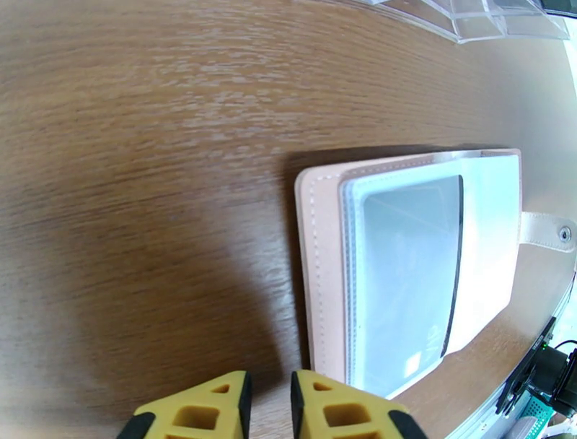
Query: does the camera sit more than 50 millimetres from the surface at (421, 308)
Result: yes
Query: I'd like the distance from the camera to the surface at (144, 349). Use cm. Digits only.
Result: 7.5
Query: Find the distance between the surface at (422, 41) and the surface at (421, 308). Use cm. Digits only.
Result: 10.9
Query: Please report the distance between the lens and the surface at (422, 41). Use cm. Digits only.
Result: 9.1
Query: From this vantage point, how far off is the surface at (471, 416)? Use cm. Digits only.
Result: 19.4
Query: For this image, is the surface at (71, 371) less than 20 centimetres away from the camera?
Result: yes
